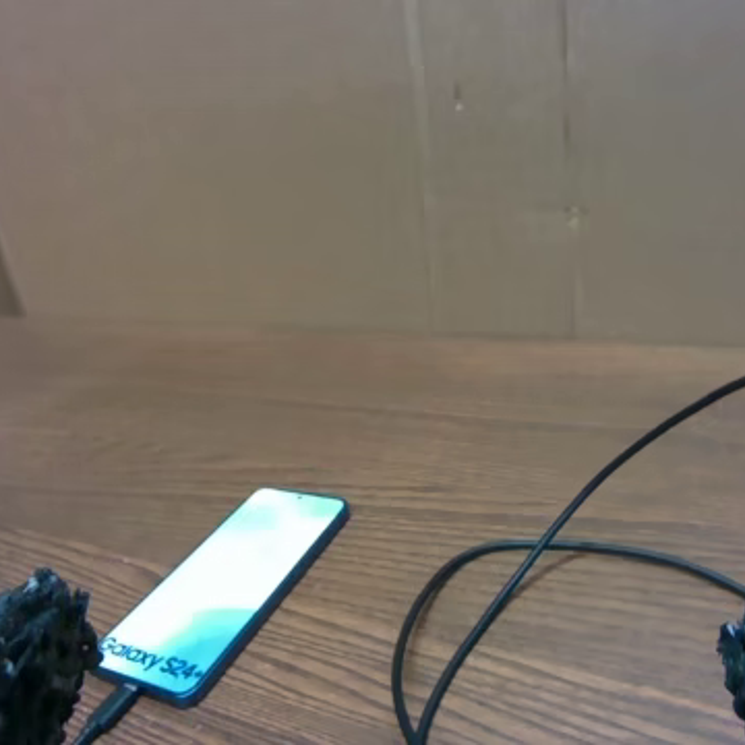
Q1. How long is the slim smartphone from one end to the other, in inches?
A1. 6.0 inches

Q2. How far off is the slim smartphone from whoever took this picture, in inches?
A2. 13.8 inches

